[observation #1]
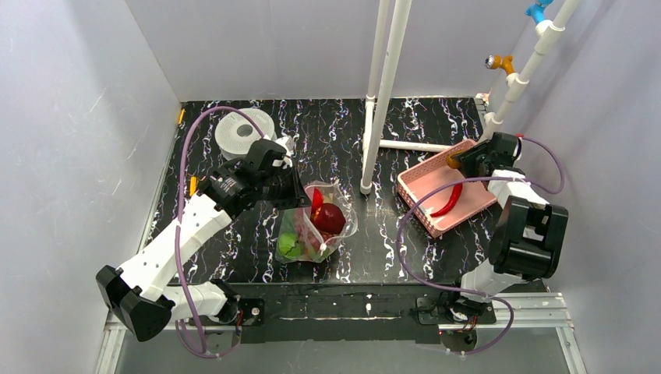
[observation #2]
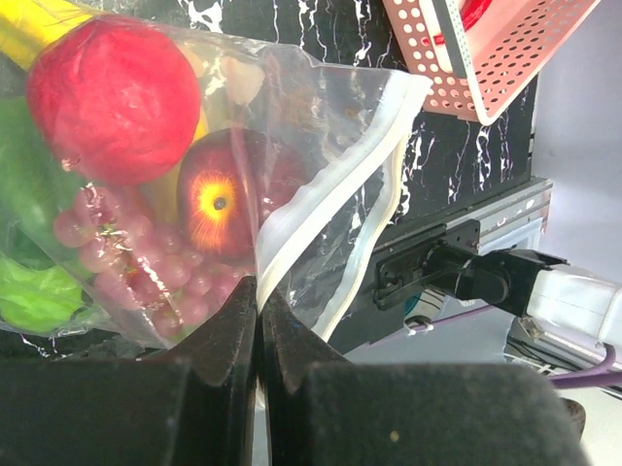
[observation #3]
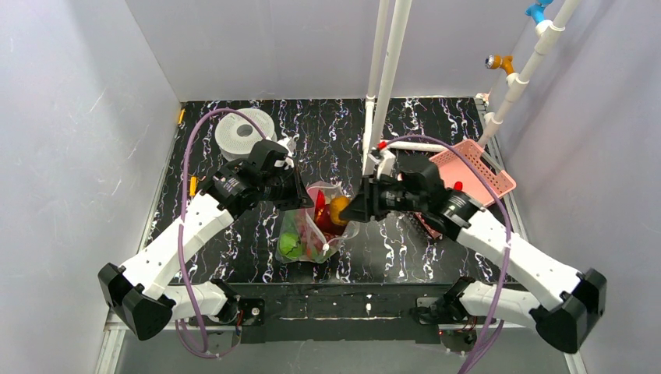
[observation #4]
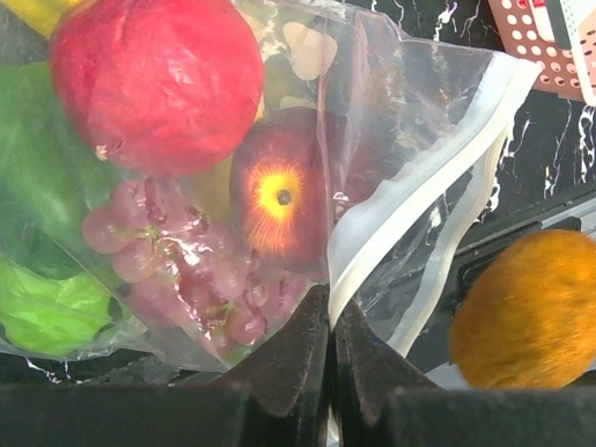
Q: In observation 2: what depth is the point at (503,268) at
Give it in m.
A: 0.480
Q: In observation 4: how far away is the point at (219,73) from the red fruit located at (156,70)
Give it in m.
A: 0.022
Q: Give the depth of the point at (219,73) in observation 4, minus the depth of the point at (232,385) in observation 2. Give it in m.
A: 0.126
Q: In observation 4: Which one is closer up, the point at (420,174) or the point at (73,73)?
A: point at (420,174)
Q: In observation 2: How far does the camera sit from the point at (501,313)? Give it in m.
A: 0.773
